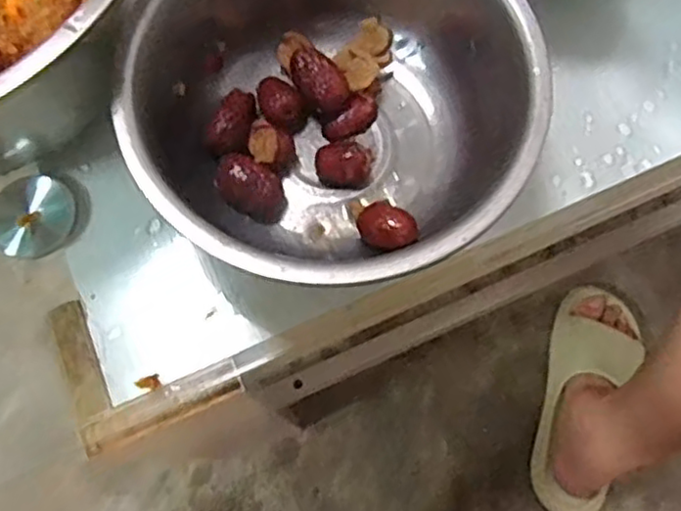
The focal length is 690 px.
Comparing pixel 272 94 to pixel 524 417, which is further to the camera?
pixel 524 417

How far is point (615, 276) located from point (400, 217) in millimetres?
660

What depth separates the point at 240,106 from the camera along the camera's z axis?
0.348m

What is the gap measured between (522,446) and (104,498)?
1.626 ft

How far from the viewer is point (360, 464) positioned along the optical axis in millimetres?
837

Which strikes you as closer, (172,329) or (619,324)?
(172,329)

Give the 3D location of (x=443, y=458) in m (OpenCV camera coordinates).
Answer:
(0.123, 0.240, 0.843)

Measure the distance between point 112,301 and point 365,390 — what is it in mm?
542

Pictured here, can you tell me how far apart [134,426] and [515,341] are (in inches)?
24.54

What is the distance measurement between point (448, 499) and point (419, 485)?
0.037 meters

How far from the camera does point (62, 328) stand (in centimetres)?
34.4

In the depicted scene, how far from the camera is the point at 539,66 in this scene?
0.291m

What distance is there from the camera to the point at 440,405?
0.854 m

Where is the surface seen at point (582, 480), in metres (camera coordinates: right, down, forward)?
(0.260, 0.239, 0.765)

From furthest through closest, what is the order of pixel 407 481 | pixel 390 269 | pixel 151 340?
pixel 407 481, pixel 151 340, pixel 390 269

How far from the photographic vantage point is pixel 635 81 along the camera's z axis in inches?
14.99

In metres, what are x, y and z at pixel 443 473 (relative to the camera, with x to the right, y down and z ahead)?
(0.122, 0.256, 0.839)

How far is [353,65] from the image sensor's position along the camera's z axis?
35.9cm

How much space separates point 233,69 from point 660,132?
237 millimetres

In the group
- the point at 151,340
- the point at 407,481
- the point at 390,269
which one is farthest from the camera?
the point at 407,481

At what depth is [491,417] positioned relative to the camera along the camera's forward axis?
0.852 metres

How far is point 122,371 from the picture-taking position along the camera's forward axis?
33.7 cm

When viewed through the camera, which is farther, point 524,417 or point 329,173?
point 524,417
